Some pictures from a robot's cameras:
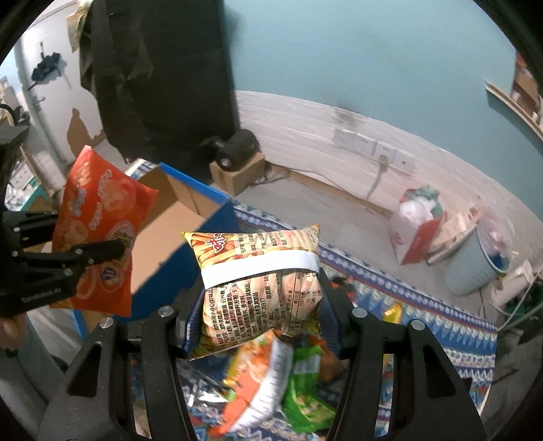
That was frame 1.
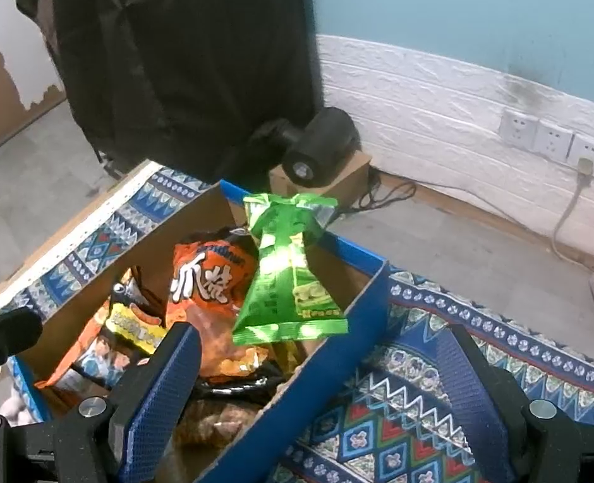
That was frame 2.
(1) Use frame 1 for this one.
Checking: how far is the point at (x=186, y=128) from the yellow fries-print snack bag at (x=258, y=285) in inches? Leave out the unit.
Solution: 33.8
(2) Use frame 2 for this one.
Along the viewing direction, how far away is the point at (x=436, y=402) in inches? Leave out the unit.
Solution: 12.8
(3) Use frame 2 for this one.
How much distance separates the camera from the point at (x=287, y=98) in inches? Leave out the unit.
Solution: 37.3
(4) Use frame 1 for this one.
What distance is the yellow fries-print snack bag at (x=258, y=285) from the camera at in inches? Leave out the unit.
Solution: 3.2
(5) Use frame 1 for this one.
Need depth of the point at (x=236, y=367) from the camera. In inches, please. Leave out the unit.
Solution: 8.8
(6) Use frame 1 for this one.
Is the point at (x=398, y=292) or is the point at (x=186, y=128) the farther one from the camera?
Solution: point at (x=186, y=128)
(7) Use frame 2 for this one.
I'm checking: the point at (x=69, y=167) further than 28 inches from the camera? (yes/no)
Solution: Yes.
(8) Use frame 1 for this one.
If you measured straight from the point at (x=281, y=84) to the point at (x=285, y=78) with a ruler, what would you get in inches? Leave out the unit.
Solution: 1.5
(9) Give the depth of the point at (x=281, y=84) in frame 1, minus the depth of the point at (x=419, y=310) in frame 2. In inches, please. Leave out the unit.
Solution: 13.4
